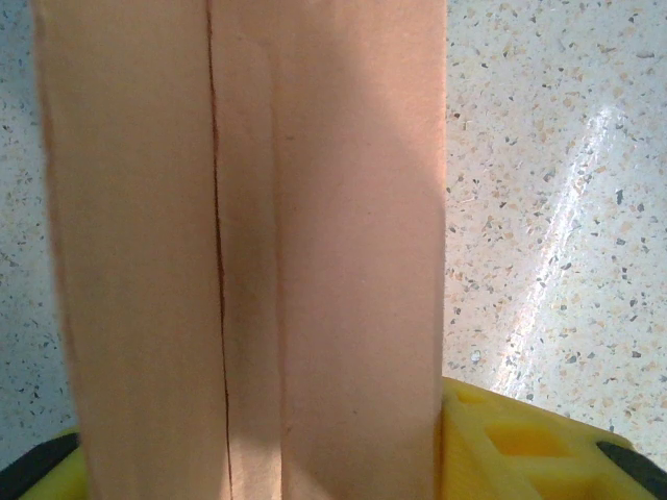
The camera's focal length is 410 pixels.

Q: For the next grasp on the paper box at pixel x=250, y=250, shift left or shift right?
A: left
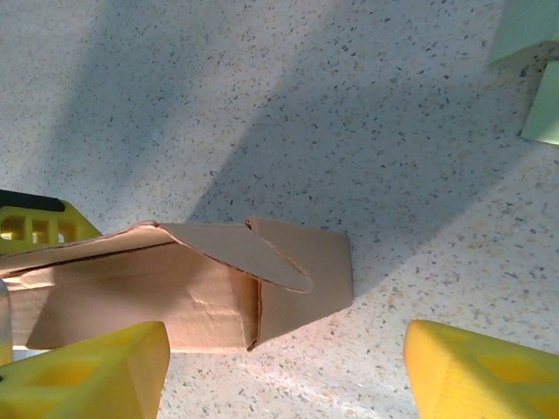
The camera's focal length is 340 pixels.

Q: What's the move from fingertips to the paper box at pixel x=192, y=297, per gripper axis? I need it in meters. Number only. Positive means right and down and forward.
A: [-0.029, +0.000, +0.017]
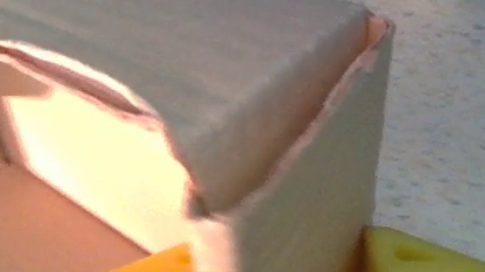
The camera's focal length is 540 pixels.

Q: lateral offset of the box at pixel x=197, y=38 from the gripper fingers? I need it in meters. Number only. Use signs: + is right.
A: -0.013
